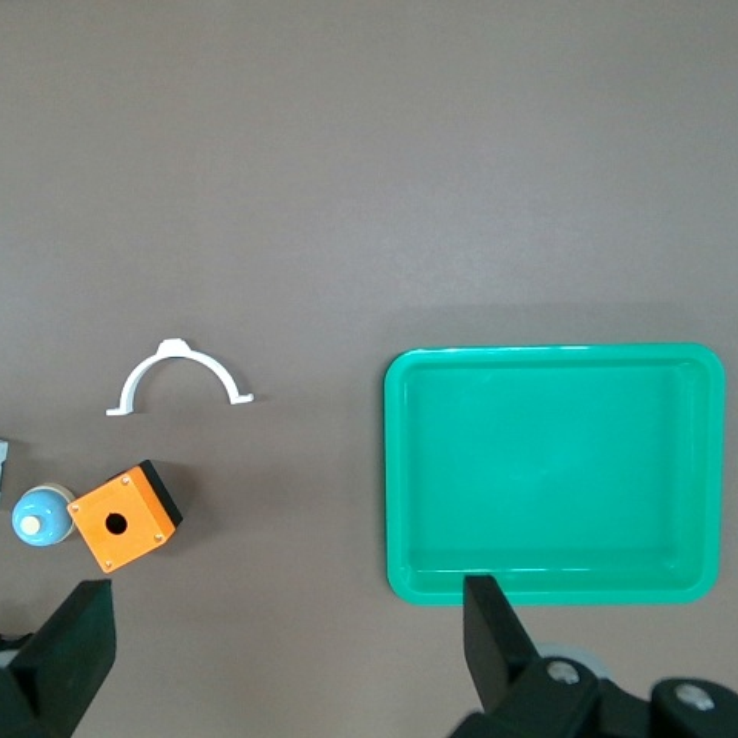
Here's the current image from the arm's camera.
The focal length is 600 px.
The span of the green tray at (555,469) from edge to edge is 327 mm.
